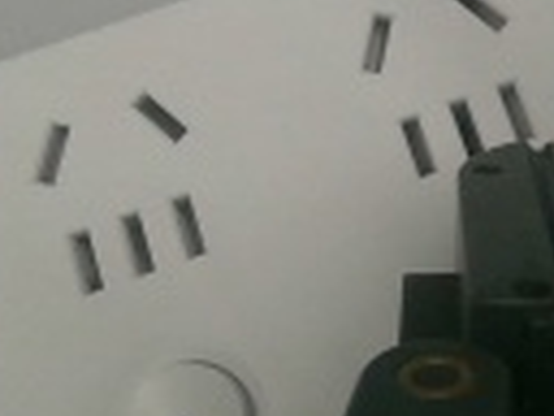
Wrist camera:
point x=227, y=45 depth from viewpoint: 121 millimeters
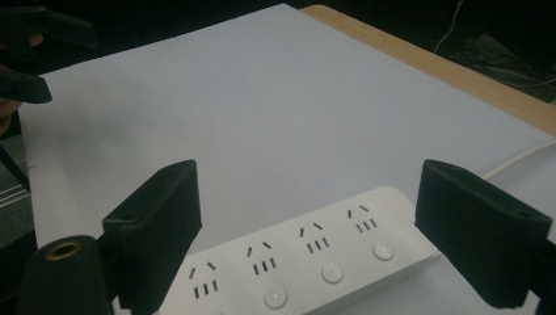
point x=446, y=33 depth from viewpoint: 1965 millimeters
